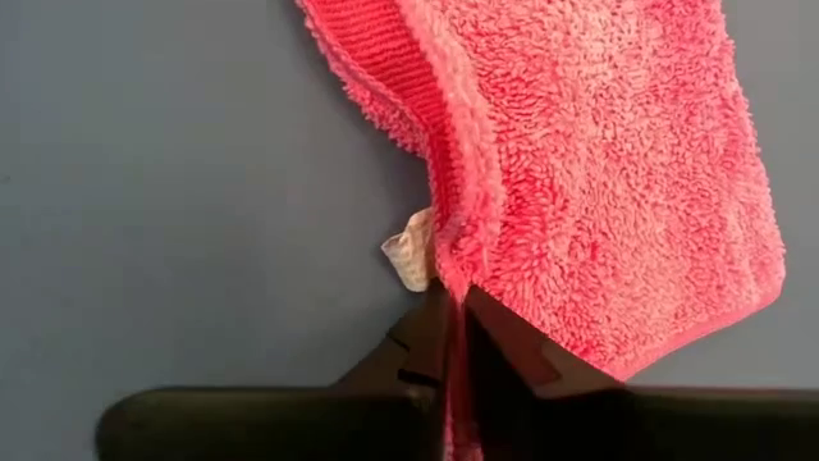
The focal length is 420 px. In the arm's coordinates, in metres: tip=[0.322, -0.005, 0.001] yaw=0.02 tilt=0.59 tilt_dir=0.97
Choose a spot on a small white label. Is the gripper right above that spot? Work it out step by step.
Small white label: at (410, 261)
Spot straight below the gripper: (436, 300)
Offset right in the image ≈ -0.012 m
Offset up in the image ≈ 0.010 m
Image right, in the arm's axes = (cos(yaw), sin(yaw)) = (cos(0.02), sin(0.02)) = (1.000, 0.020)
Image up, in the arm's axes = (-sin(yaw), cos(yaw)) = (-0.020, 1.000)
Move = offset right × image right + offset up × image up = -0.012 × (1.000, 0.020) + 0.010 × (-0.020, 1.000) = (-0.012, 0.010) m
New position = tip + move = (0.322, -0.005) + (-0.012, 0.010) = (0.310, 0.005) m
Distance to move = √((-0.012)² + 0.010²) = 0.016 m
Lined up (within 0.02 m)? 0.016 < 0.02, so yes
